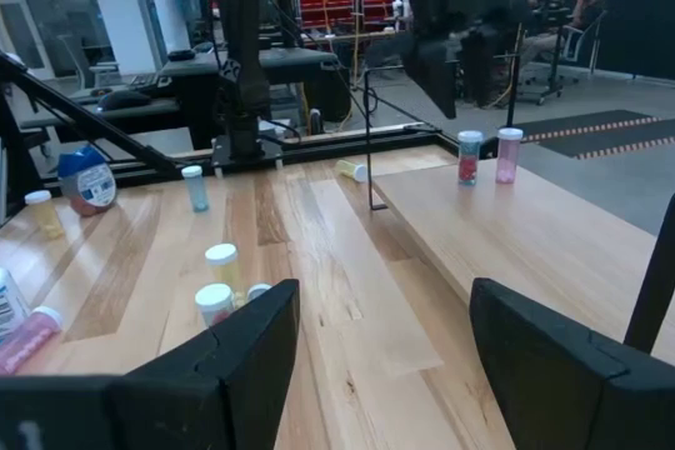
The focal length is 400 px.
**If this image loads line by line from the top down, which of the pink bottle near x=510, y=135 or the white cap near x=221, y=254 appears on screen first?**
the pink bottle

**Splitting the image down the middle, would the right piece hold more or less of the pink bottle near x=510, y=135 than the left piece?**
more

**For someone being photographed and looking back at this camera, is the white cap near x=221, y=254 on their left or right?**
right

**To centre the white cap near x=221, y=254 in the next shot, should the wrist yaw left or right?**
left

